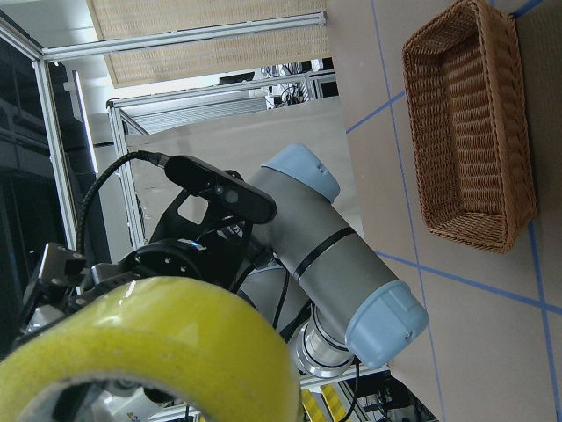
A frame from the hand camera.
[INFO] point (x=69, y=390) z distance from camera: 5.5 inches
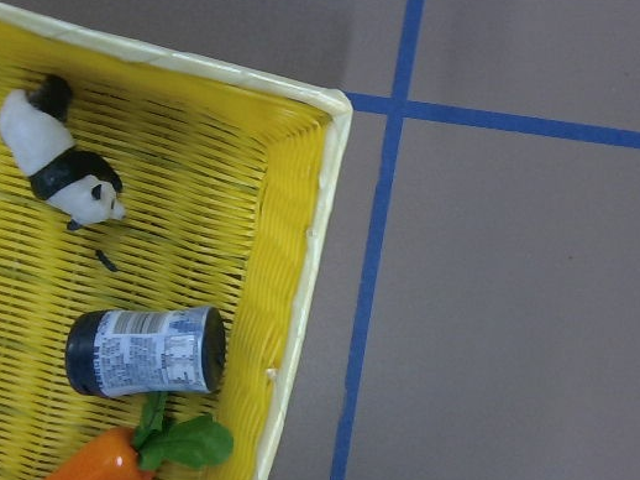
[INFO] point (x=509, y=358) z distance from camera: 14.6 inches
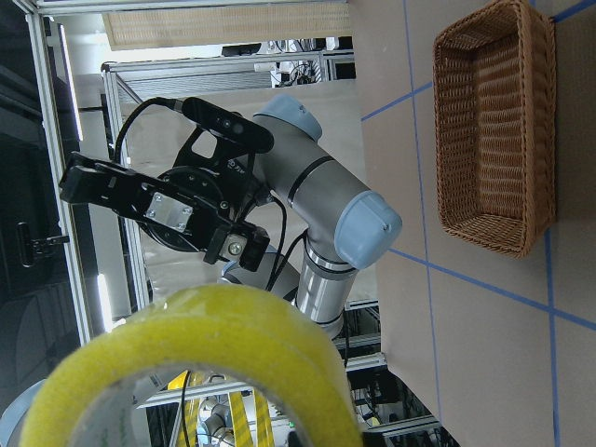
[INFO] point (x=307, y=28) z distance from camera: 73.6 inches
